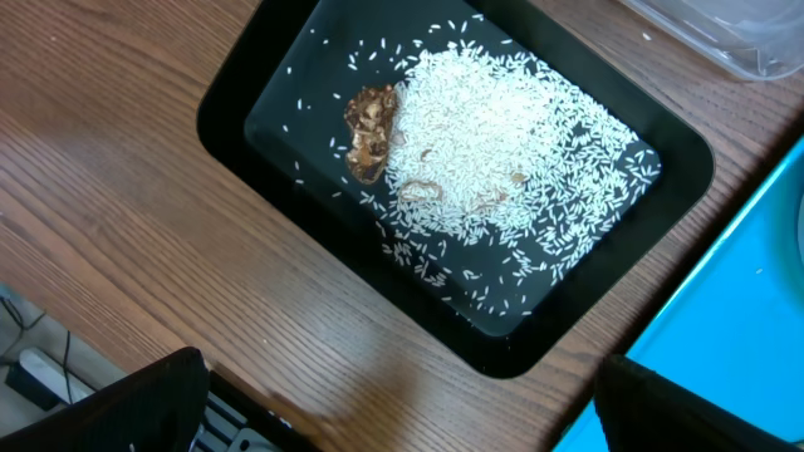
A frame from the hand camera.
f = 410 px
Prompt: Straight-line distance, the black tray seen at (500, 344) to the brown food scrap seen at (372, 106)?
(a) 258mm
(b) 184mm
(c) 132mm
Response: b

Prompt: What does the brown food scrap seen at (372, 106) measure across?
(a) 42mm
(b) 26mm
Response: b

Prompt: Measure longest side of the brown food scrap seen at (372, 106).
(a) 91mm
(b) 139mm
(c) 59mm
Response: c

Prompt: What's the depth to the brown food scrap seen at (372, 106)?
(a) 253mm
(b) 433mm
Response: a

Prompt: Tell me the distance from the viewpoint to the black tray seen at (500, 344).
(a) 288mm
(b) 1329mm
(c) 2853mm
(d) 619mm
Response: a

